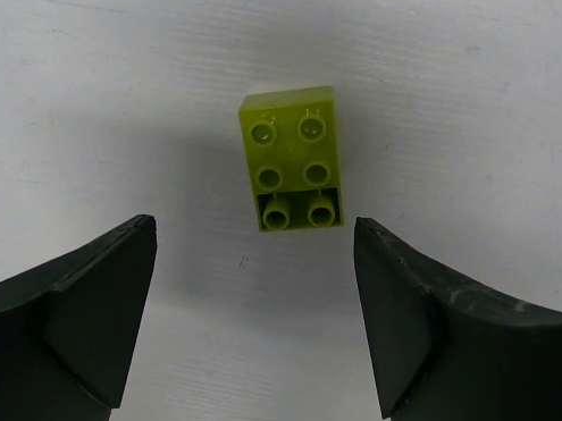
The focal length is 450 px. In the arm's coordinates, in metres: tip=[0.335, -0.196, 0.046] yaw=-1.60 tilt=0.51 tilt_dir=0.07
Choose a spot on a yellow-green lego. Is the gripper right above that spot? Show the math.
Yellow-green lego: pixel (288, 126)
Going straight down, the gripper lands at: (256, 206)
Offset right in the image: about 0.011 m
Offset up in the image: about 0.032 m
Image right, in the arm's axes = (cos(yaw), sin(yaw)) = (cos(-1.60), sin(-1.60)) = (-0.029, -1.000)
Image up, in the arm's axes = (-sin(yaw), cos(yaw)) = (1.000, -0.029)
Move = offset right * image right + offset up * image up = 0.011 * (-0.029, -1.000) + 0.032 * (1.000, -0.029) = (0.032, -0.012) m
Target = tip + move = (0.335, -0.196) + (0.032, -0.012) = (0.367, -0.208) m
Distance to move = sqrt(0.032^2 + (-0.012)^2) = 0.034 m
Lined up (within 0.02 m)? 0.034 >= 0.02, so no
